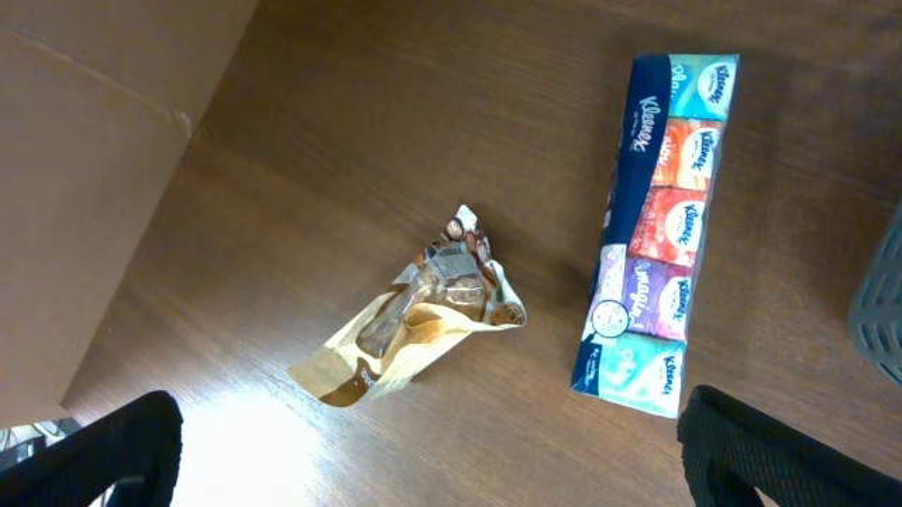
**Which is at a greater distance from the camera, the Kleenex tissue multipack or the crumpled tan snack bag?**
The crumpled tan snack bag

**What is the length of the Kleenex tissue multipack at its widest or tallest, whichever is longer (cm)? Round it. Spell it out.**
Twenty-six centimetres

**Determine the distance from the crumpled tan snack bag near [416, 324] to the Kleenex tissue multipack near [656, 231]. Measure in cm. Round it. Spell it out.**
Twenty centimetres

